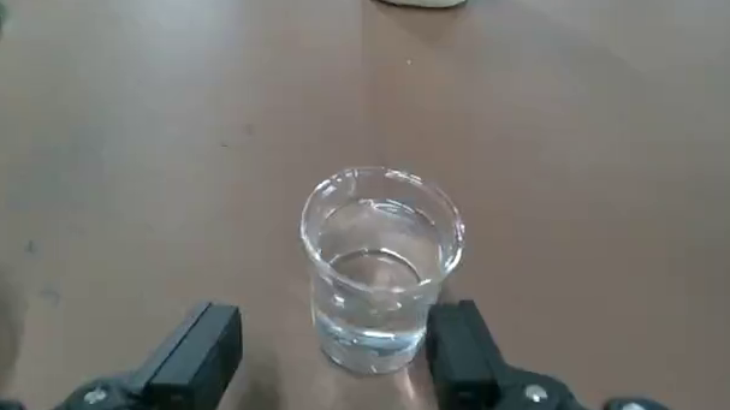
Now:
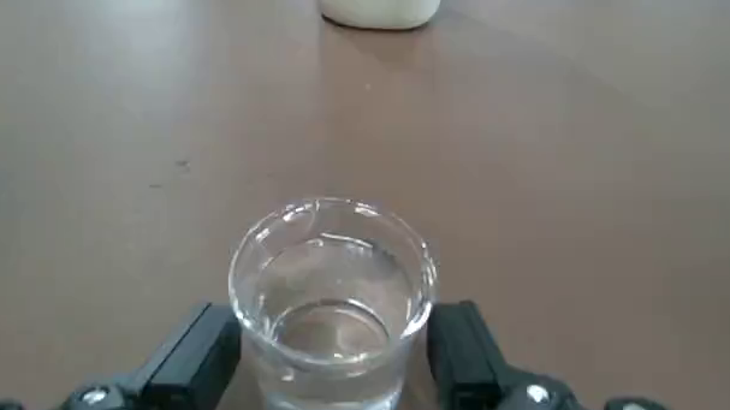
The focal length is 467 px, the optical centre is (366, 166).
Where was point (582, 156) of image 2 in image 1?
[604, 135]
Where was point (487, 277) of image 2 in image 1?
[512, 236]
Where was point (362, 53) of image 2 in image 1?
[403, 30]
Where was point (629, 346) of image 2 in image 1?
[630, 299]
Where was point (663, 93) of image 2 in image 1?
[688, 78]
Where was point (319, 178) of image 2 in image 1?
[366, 145]
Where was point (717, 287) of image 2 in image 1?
[715, 256]
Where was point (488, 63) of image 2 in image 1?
[522, 43]
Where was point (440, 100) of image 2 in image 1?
[475, 78]
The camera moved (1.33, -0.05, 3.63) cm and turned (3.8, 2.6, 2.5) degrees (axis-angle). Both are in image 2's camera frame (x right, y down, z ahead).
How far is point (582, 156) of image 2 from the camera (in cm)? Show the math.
Same point in image 1: (604, 135)
Lens distortion: small
With the camera's turn undone = (604, 135) rotated by (-3.8, -2.6, -2.5) degrees = (576, 157)
Disparity in x = 576 - 582 = -6 px, too small to triangulate
Estimated depth ~ 30.4 cm
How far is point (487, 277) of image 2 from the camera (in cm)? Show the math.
Same point in image 1: (512, 236)
Lens distortion: small
With the camera's turn undone = (512, 236) rotated by (-3.8, -2.6, -2.5) degrees = (494, 261)
Disparity in y = 261 - 277 = -16 px
Pixels from centre = 261 - 166 = 95 px
Depth = (focal length * move down - pixels from centre * move ahead) / disparity = (467 * (-0.05) - 95 * 3.63) / (-16) = (-23.35 - 344.85) / (-16) = -368.2 / (-16) = 23.0 cm
